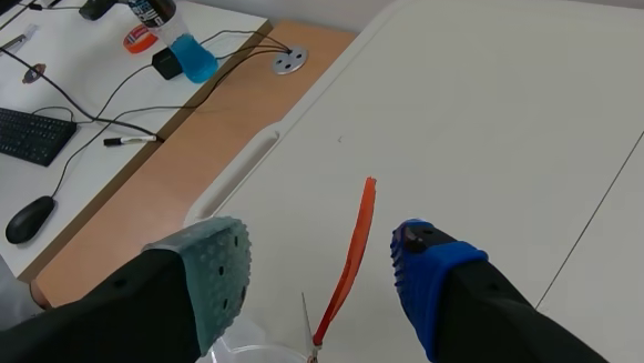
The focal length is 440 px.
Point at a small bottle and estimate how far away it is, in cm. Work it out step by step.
Location: (151, 2)
Edge pixels: (153, 33), (179, 13)
Size in the image = sqrt((179 - 153)^2 + (33 - 13)^2) = 33 px
Actual size ≈ 6.0 cm
Distance = focal length * actual size / size in the image = 440 * 6.0 / 33 = 80.0 cm
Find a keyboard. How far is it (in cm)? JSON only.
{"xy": [30, 138], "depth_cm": 95.8}
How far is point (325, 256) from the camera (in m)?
0.326
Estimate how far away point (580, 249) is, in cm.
26.9
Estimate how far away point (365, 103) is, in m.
0.390
